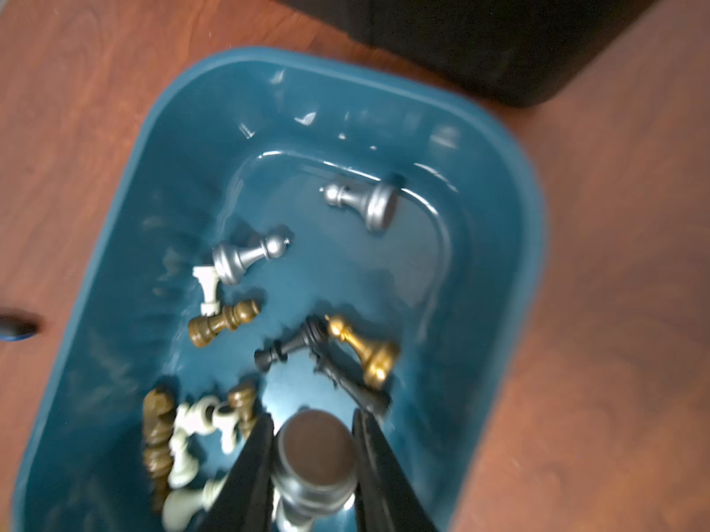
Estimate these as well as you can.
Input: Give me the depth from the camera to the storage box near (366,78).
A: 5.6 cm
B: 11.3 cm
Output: B
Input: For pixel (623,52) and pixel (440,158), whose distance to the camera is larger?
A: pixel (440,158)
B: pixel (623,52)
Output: B
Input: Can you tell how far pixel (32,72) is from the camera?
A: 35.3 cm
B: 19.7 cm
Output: B
